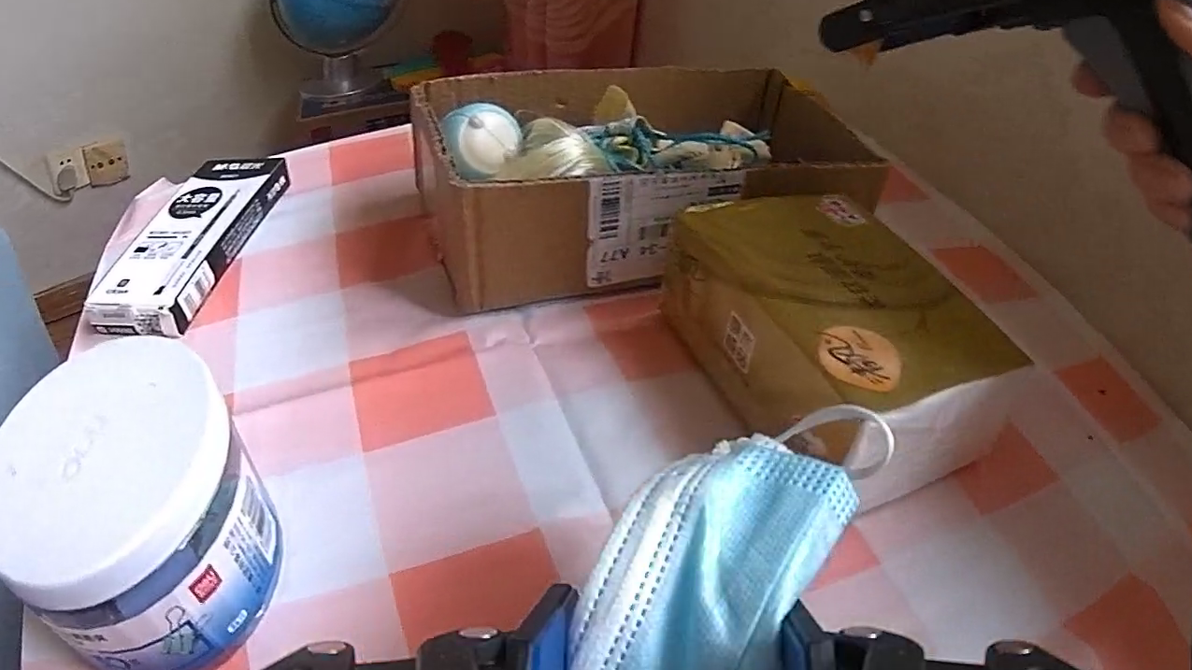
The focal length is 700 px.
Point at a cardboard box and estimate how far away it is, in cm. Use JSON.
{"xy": [802, 304], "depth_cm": 24.2}
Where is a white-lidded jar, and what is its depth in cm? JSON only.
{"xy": [122, 506], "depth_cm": 14.4}
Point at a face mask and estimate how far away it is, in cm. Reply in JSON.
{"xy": [719, 544], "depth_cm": 13.8}
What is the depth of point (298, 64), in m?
0.956
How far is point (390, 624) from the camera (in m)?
0.207
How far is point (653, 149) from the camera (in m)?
0.339
